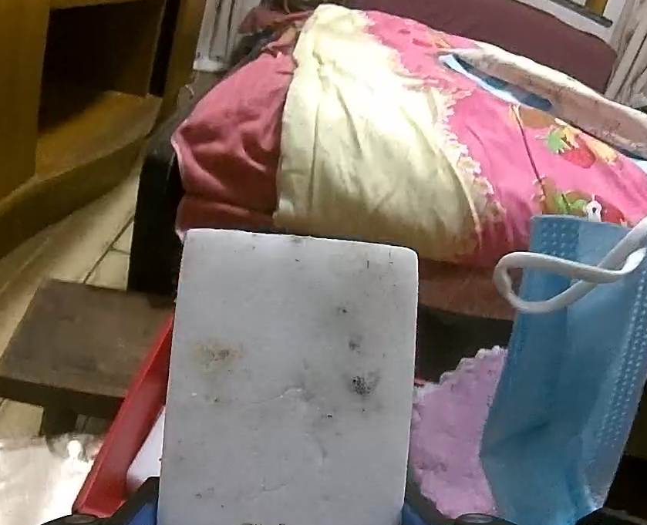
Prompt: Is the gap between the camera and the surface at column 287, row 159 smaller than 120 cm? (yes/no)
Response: yes

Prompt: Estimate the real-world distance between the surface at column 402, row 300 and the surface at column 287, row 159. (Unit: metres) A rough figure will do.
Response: Close to 0.41 m.

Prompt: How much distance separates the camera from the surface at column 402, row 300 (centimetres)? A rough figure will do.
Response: Roughly 13 cm from the viewpoint.

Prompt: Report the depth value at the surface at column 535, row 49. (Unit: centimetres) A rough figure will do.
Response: The depth is 255 cm.

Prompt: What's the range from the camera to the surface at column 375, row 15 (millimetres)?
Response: I'd say 1429 mm.

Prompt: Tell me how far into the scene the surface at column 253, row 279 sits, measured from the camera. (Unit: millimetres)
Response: That's 130 mm.

